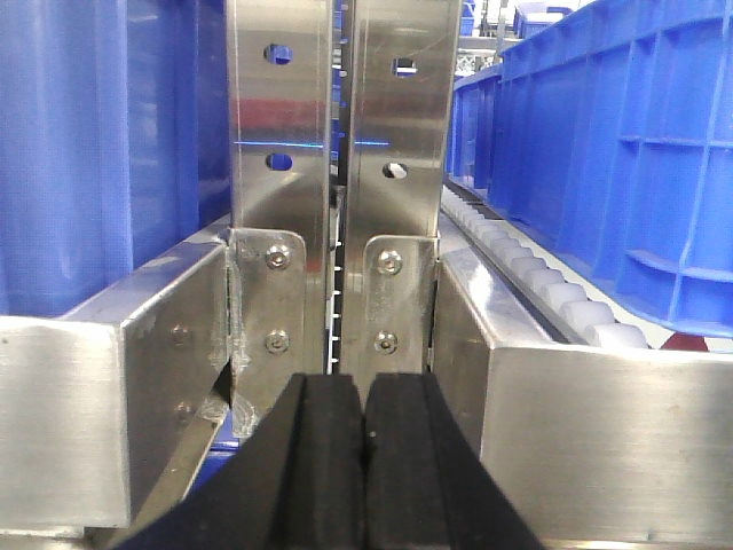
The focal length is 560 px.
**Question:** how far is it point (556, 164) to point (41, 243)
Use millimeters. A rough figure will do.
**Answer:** 332 millimetres

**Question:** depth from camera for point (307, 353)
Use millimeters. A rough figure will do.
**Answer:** 285 millimetres

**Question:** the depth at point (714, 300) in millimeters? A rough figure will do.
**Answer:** 251 millimetres

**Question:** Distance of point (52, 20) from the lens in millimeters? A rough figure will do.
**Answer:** 193 millimetres

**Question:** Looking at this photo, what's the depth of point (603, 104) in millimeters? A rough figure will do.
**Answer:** 324 millimetres

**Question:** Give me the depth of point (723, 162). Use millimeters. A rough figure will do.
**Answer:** 223 millimetres

